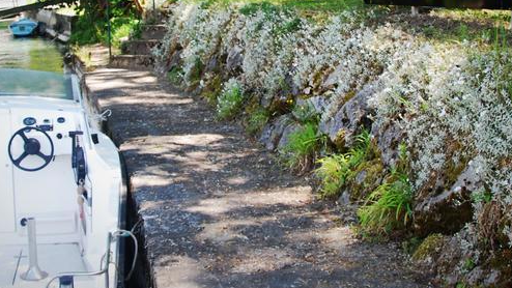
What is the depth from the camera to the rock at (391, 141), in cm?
576.6
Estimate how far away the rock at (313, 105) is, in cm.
745.3
